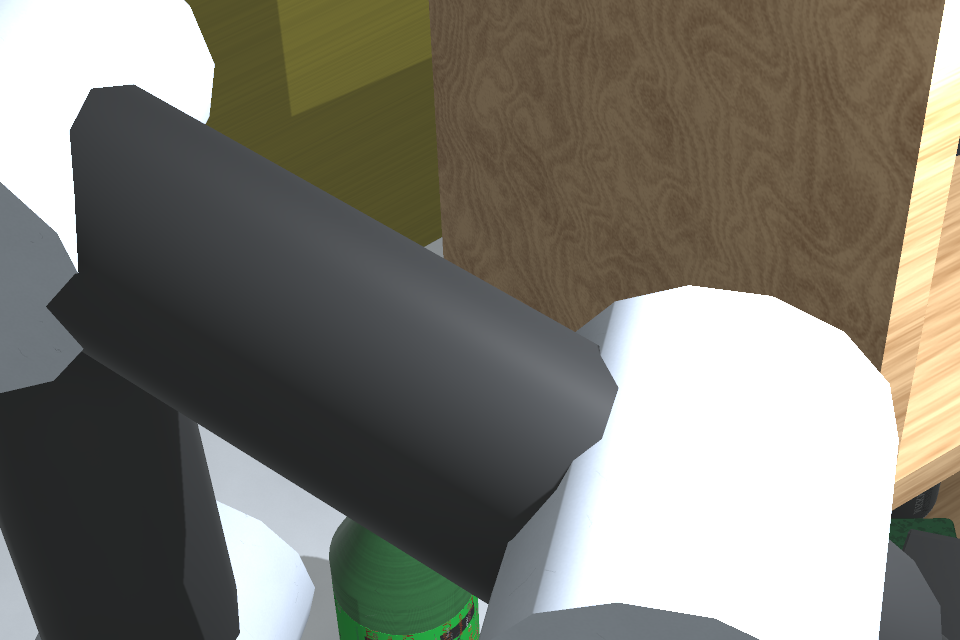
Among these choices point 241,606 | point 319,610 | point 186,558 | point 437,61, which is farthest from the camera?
point 319,610

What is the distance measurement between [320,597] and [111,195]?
50.4cm

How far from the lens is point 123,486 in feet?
2.002

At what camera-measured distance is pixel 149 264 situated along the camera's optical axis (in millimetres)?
496

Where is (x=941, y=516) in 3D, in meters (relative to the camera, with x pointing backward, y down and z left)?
(-0.980, 0.103, -0.241)

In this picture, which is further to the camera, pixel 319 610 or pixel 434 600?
pixel 319 610

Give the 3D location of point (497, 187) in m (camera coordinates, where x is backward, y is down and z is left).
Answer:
(-0.805, -0.057, -0.007)

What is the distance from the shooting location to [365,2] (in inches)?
51.33

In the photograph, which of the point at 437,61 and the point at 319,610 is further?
the point at 319,610

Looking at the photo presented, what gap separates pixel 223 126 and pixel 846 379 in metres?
0.858

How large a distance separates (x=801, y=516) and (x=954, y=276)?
325 millimetres

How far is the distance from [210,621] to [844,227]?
26.9cm

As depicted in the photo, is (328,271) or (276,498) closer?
(328,271)

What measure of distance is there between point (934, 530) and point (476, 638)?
0.791 feet

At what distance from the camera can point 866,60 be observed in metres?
0.551

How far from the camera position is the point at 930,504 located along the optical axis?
0.972 m

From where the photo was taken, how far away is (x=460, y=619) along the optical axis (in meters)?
0.837

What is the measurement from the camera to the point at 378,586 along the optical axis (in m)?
0.811

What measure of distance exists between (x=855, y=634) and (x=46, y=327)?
0.775 ft

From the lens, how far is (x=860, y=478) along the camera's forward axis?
1.533 ft

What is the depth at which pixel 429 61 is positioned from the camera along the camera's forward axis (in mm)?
1379

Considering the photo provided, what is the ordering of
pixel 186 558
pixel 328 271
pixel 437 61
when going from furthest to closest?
pixel 437 61 → pixel 186 558 → pixel 328 271

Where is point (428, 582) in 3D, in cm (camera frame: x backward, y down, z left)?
(-81.1, 11.3, 2.2)
